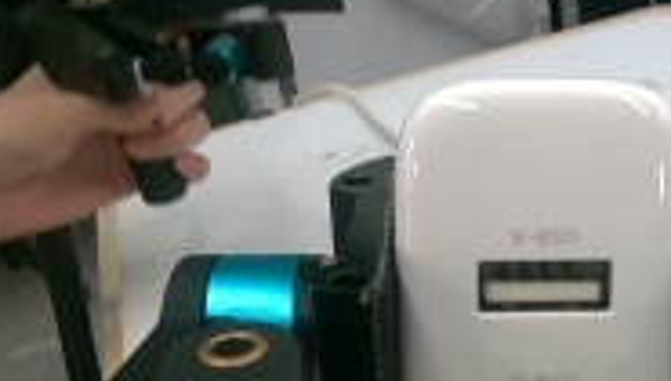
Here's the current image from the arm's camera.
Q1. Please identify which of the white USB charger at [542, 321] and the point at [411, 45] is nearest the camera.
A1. The white USB charger at [542, 321]

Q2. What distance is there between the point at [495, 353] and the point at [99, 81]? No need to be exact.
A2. About 27cm

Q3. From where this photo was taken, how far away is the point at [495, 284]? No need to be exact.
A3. About 9cm

